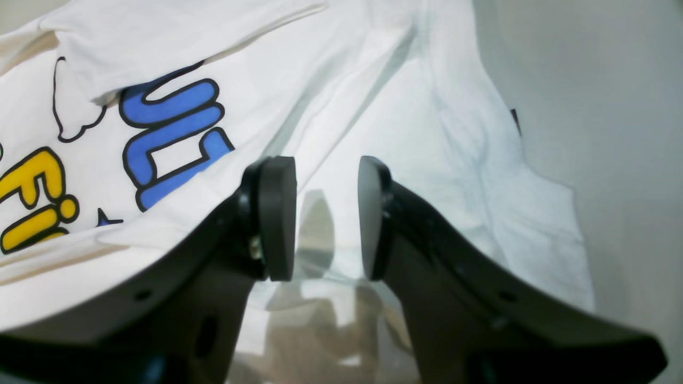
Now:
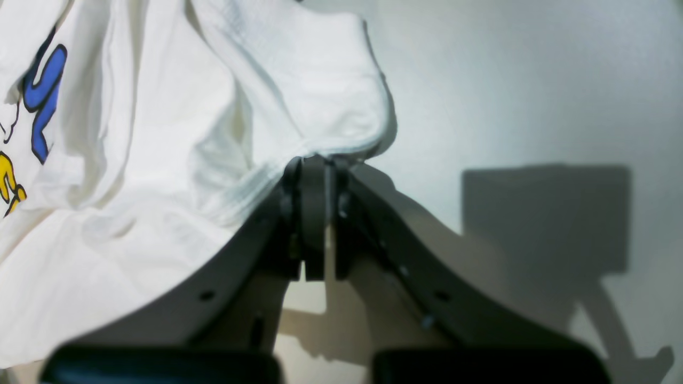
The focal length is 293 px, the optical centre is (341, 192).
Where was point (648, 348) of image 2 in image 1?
out of view
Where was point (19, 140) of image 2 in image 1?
[95, 146]
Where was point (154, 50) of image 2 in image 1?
[358, 135]
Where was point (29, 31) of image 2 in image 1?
[176, 51]
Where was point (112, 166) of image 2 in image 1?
hidden
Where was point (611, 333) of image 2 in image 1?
out of view
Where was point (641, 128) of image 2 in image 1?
out of view
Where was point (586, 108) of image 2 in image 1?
out of view
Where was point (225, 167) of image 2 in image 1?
hidden
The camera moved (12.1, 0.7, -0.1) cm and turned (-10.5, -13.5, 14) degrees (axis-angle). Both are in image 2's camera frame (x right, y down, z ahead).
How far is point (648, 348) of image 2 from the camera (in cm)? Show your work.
In image 1: out of view, so can't triangulate
Depth ~ 8.2 cm
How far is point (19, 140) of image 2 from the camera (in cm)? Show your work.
In image 1: (95, 146)
Lens distortion: too large to triangulate
Depth ~ 20.5 cm
